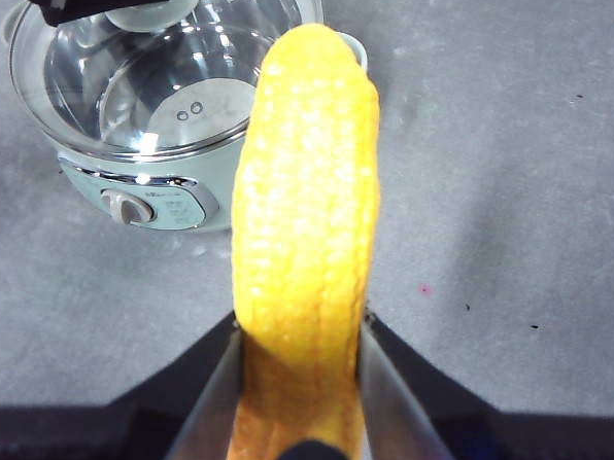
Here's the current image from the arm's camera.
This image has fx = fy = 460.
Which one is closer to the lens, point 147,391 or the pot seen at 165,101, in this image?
In the depth comparison of point 147,391 and the pot seen at 165,101, the closer one is point 147,391.
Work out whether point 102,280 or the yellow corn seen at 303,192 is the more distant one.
Looking at point 102,280 and the yellow corn seen at 303,192, the one further back is point 102,280.
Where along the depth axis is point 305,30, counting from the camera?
The depth of point 305,30 is 11.4 centimetres.
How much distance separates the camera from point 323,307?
In camera coordinates, point 323,307 has a depth of 11.0 centimetres.
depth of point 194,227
The range from the camera to point 194,227 is 37.9 centimetres.
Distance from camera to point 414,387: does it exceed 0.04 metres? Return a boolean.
True
